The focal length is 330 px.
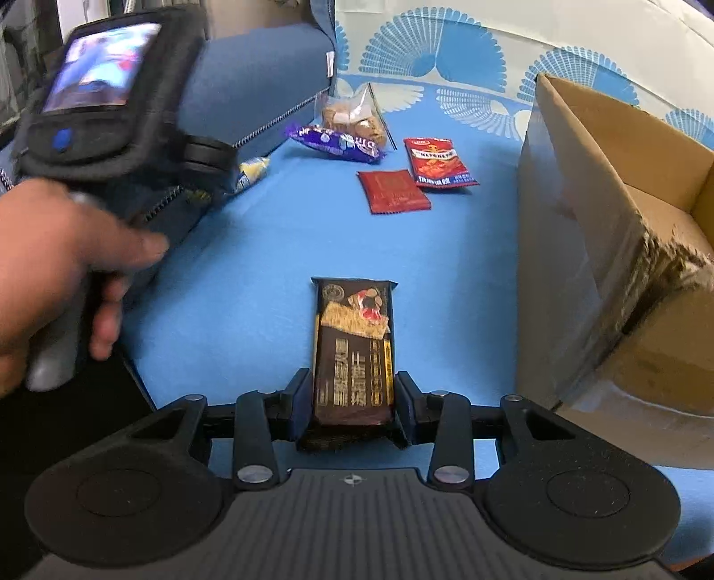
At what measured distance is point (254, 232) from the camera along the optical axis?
27.6 centimetres

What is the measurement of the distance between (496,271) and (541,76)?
22.1 centimetres

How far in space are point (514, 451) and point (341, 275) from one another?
0.609 ft

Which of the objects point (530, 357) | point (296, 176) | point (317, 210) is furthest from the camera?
point (296, 176)

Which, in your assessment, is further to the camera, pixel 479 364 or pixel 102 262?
pixel 479 364

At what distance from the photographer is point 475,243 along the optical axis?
0.26 meters

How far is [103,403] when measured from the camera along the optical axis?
6.24 inches

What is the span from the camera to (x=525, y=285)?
0.685 ft

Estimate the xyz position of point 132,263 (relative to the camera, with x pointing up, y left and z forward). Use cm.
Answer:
(1.6, 10.3, 13.0)

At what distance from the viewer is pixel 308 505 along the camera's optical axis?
0.05 metres

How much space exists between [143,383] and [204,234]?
5.96 inches

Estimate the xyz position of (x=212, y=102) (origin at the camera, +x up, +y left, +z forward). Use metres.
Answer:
(0.201, 0.145, 0.276)

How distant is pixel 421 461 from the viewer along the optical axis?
14.3cm

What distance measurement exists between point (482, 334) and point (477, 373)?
0.03 m

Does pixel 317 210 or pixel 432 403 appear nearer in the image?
pixel 432 403

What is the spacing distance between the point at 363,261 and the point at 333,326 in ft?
0.33

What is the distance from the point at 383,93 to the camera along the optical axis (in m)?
0.53

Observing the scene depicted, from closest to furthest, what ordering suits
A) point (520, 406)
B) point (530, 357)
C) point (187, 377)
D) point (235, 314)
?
point (520, 406), point (530, 357), point (187, 377), point (235, 314)

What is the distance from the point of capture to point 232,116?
1.023 feet

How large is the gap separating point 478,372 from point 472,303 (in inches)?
2.12

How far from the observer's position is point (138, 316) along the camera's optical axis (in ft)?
0.71

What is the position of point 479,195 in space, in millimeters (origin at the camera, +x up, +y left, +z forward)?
(106, -128, 312)

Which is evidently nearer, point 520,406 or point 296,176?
point 520,406
